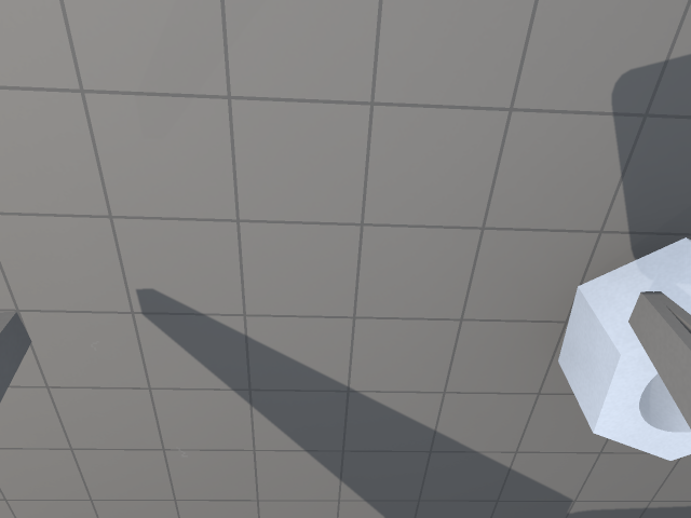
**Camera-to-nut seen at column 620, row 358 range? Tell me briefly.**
Somewhere near 3.8 inches.

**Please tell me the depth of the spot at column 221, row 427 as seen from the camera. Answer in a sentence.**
The depth is 5.4 inches.

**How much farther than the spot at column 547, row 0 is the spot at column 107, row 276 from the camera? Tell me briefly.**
About 1.1 inches.

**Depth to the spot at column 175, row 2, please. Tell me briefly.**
Roughly 3.1 inches.

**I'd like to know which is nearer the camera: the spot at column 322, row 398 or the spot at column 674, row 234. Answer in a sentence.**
It looks like the spot at column 674, row 234 is nearer.

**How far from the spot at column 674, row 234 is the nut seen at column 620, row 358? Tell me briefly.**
Around 1.2 inches, point to point.

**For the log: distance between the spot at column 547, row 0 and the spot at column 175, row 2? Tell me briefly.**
Estimated: 2.2 inches.

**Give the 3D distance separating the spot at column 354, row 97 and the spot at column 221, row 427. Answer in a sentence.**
It comes to 3.6 inches.

